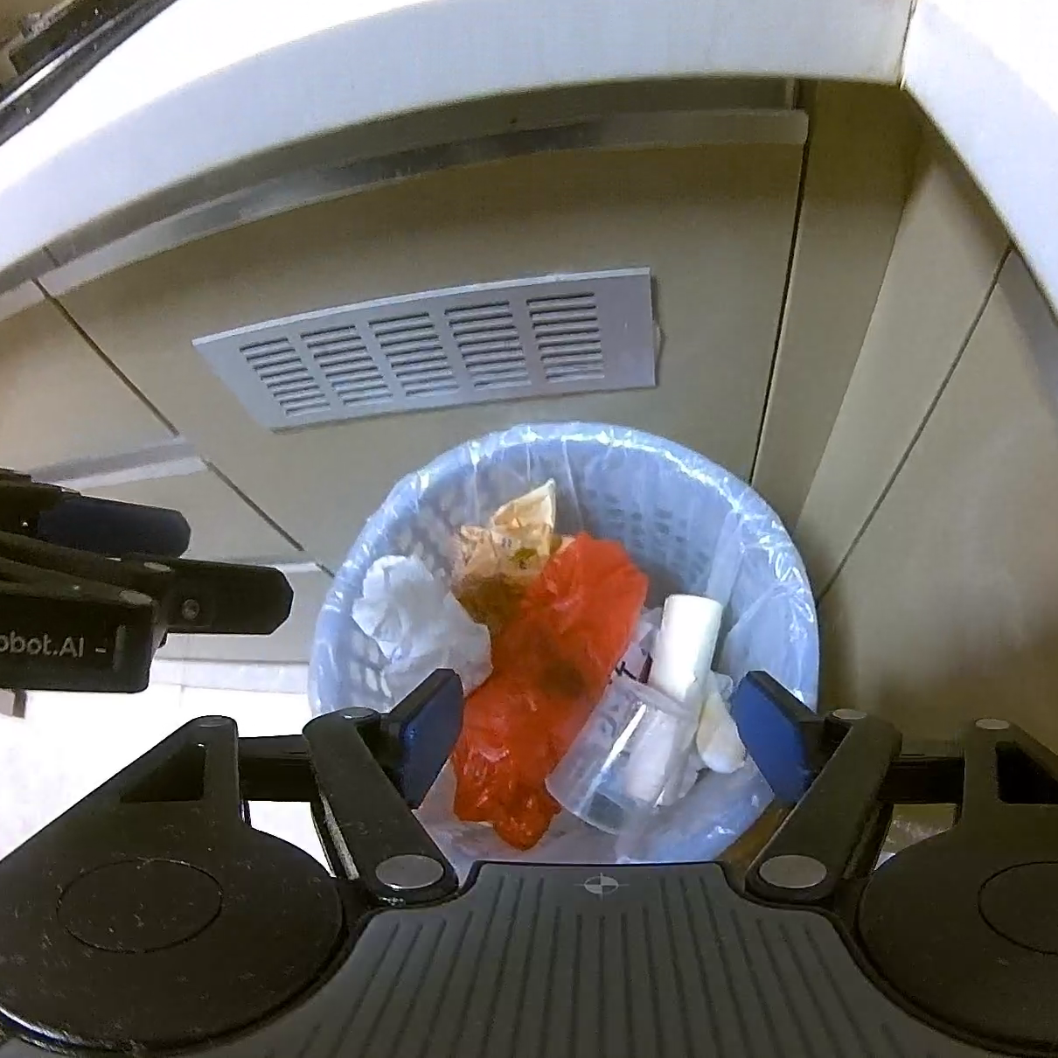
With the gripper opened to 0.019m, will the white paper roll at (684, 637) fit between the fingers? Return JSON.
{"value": false}

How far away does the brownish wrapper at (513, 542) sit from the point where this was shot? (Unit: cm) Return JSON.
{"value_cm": 34.9}

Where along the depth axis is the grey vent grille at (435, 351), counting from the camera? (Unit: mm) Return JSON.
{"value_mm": 301}

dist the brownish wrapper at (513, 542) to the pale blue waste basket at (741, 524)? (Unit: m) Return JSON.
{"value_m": 0.121}

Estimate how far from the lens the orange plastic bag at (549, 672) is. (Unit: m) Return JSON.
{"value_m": 0.313}

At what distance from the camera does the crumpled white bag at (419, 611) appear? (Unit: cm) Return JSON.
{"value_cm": 32.2}

